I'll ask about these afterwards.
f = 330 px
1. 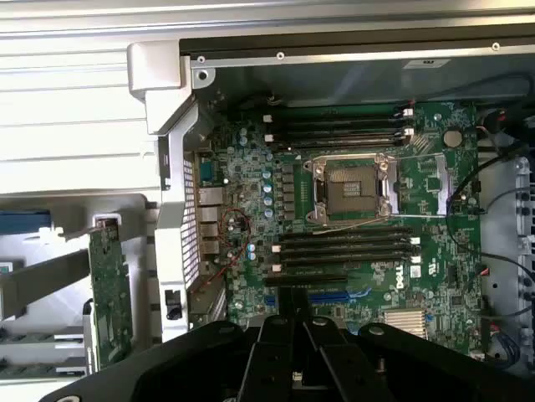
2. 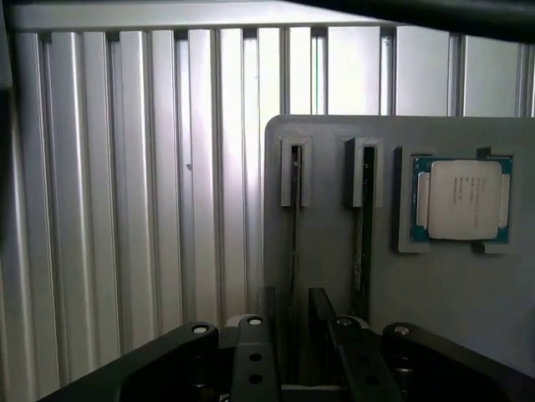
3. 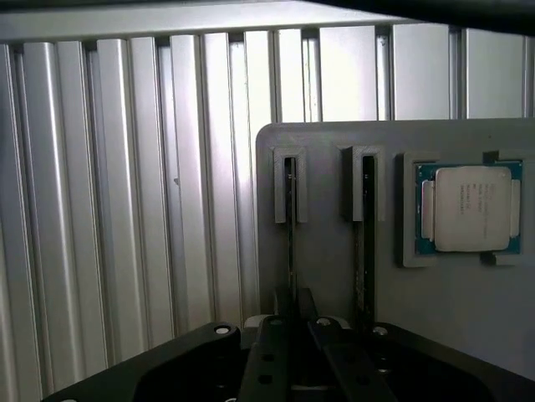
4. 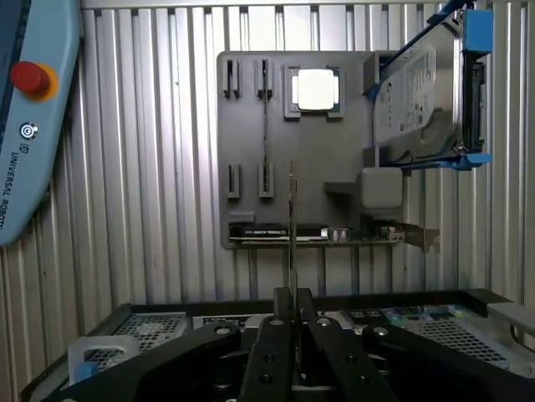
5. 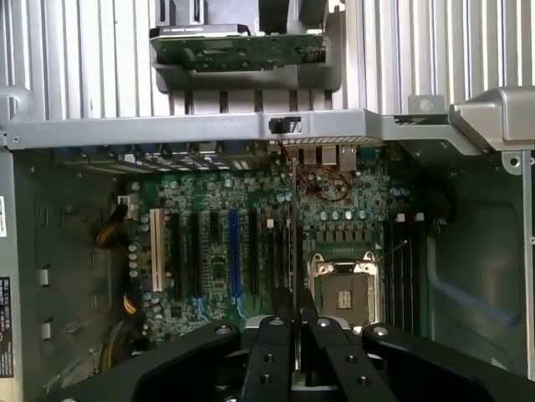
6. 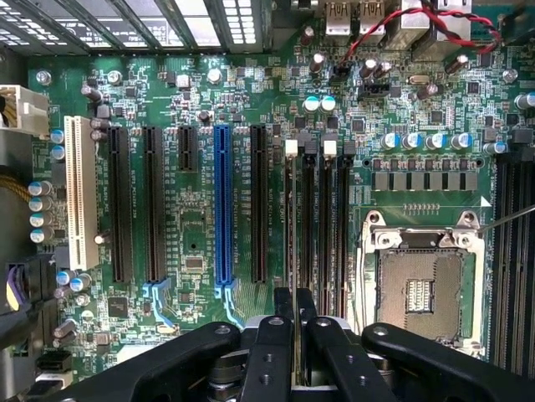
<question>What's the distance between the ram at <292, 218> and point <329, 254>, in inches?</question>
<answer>1.2</answer>
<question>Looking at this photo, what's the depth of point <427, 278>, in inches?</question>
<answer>7.7</answer>
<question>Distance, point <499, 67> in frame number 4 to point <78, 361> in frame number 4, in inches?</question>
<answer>19.9</answer>
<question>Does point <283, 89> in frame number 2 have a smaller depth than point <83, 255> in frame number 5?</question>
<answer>Yes</answer>
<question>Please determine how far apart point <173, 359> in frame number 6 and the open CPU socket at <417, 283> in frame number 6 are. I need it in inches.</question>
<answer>6.2</answer>
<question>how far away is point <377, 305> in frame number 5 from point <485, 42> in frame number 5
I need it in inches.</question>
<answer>12.7</answer>
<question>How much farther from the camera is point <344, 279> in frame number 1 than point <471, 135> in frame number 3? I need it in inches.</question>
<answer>7.3</answer>
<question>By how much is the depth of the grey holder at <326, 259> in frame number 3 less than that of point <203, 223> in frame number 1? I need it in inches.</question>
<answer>6.6</answer>
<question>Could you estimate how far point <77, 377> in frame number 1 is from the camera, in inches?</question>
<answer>14.2</answer>
